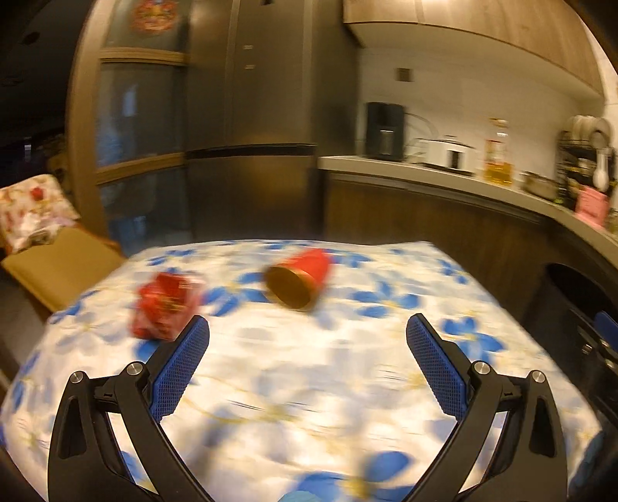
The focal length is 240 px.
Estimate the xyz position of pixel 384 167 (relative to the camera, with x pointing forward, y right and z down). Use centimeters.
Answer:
(79.8, 28.1, -31.1)

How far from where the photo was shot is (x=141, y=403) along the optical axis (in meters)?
0.047

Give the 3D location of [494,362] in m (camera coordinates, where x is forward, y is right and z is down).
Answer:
(0.195, 0.220, 0.129)

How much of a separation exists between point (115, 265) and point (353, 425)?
2.727ft

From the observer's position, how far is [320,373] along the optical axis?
208 mm

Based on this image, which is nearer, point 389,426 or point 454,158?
point 389,426

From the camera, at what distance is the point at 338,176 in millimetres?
901

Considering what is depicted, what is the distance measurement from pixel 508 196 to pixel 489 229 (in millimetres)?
151

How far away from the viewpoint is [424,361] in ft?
0.281

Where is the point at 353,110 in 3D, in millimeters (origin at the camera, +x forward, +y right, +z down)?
(1152, 261, -798)

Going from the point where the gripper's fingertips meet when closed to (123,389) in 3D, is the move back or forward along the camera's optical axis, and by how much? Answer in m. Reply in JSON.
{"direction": "back", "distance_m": 0.080}

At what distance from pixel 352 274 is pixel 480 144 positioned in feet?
4.125

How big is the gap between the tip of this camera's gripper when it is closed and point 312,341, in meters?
0.131

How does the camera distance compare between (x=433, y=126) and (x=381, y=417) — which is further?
(x=433, y=126)

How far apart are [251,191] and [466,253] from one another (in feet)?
2.934

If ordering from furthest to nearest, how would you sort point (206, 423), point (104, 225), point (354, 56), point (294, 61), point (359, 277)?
1. point (354, 56)
2. point (104, 225)
3. point (294, 61)
4. point (359, 277)
5. point (206, 423)

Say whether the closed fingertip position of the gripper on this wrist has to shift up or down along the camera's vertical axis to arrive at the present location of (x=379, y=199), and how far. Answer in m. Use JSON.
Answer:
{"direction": "up", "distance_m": 0.240}

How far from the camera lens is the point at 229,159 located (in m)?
0.936

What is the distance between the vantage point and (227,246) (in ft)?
1.559

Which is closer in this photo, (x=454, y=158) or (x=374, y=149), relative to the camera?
(x=454, y=158)

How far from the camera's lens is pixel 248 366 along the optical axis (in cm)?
20.9

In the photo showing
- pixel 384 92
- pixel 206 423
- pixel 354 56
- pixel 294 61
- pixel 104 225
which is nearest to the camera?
pixel 206 423

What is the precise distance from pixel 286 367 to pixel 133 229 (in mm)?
1162

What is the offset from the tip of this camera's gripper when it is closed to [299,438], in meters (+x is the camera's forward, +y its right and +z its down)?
(0.014, -0.006, 0.110)

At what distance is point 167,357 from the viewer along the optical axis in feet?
0.237

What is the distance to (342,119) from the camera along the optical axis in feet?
3.324

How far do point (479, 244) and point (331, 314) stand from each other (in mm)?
778
